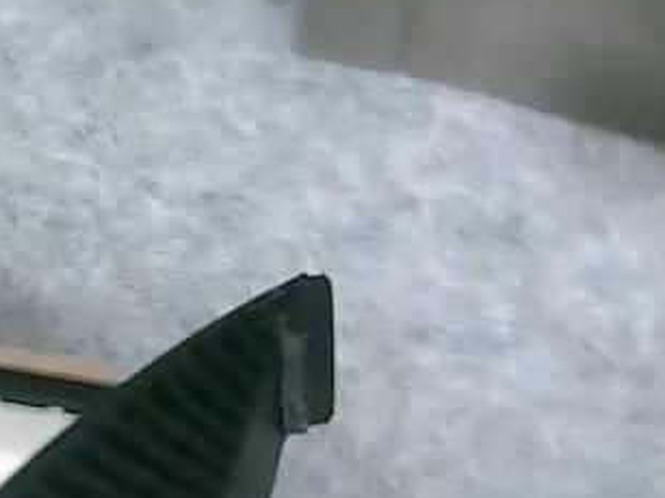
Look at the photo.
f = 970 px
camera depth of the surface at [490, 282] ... 7.8 inches.
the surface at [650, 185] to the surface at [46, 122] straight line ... 4.5 inches.
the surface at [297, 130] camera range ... 7.1 inches.
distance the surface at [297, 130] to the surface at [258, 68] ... 0.6 inches.
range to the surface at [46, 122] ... 7.5 inches.
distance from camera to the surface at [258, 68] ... 6.8 inches.
